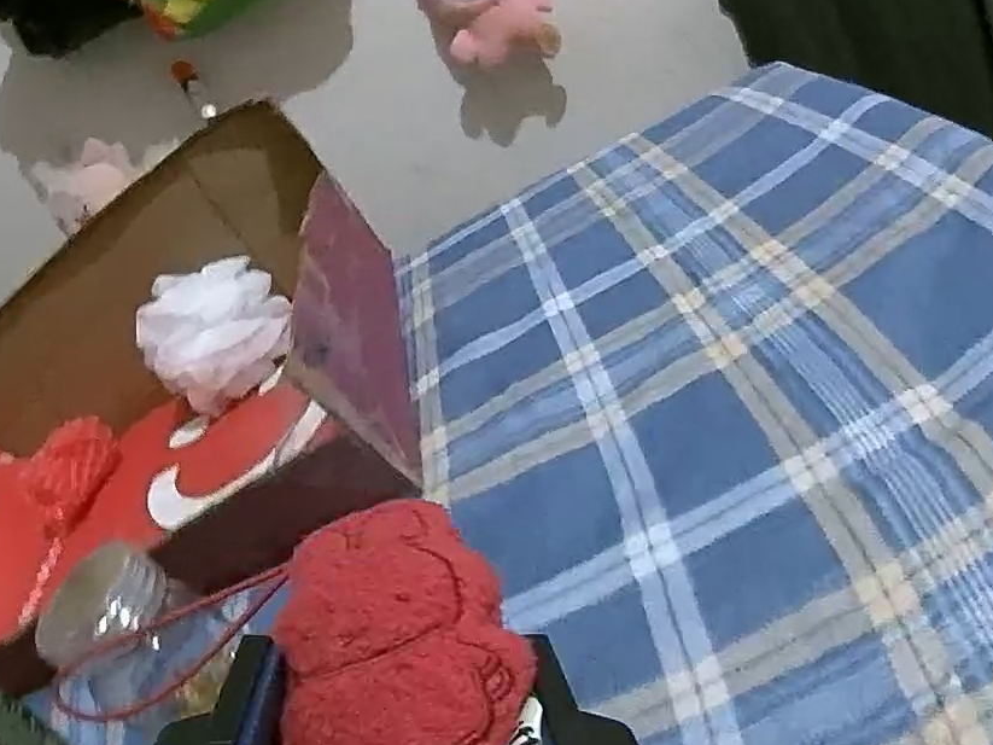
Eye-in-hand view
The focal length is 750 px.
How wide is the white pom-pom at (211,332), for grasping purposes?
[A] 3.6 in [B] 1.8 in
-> A
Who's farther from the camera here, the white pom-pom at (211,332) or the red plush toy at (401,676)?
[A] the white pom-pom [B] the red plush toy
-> A
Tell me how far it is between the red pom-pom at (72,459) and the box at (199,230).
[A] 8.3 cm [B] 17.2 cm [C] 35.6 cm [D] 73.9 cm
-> B
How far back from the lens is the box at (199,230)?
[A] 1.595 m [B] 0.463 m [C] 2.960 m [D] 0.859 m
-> B
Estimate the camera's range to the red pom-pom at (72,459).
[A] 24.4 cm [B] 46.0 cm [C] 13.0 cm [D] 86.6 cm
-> B
